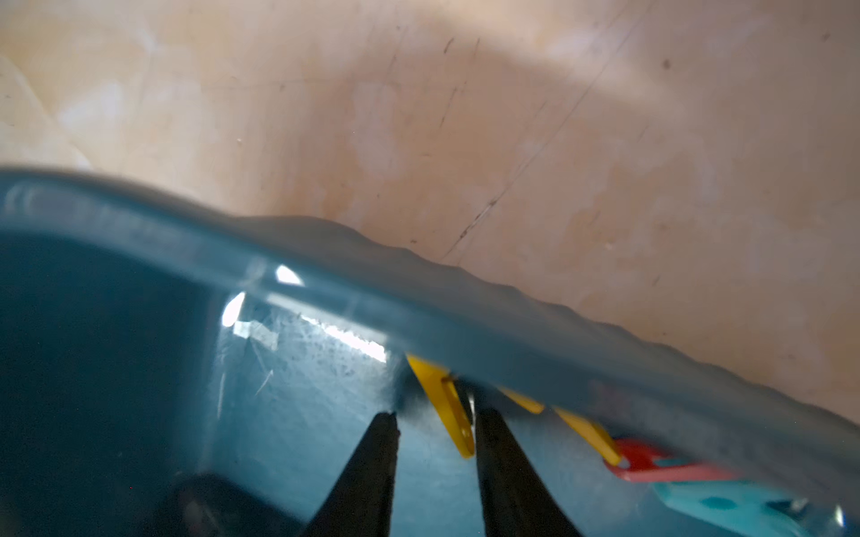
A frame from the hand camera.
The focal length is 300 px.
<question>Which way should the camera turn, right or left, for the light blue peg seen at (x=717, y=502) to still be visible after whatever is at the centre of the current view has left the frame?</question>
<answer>right</answer>
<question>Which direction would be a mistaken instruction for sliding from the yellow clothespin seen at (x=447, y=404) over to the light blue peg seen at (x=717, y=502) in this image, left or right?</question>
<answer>left</answer>
